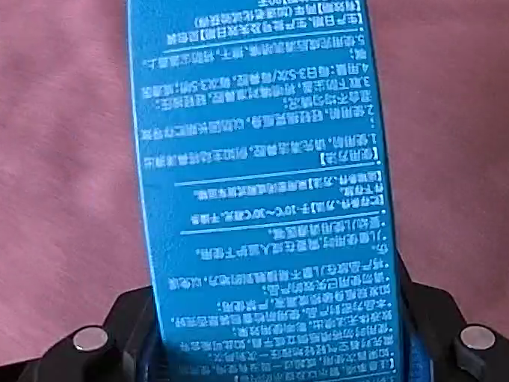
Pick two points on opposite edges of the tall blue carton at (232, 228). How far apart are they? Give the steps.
Actual size ≈ 4.4 cm
Opposite edges: (144, 238), (392, 212)
Apparent size = √((392 - 144)² + (238 - 212)²) = 249 px
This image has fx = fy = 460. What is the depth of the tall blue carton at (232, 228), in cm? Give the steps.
Depth = focal length · actual size / apparent size = 460 · 4.4 / 249 = 8.1 cm
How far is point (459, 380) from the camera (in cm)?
6.7
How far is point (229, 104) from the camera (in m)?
0.078
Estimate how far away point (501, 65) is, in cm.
22.0
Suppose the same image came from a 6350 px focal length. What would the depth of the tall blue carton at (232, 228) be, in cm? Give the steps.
Depth = focal length · actual size / apparent size = 6350 · 4.4 / 249 = 112.2 cm
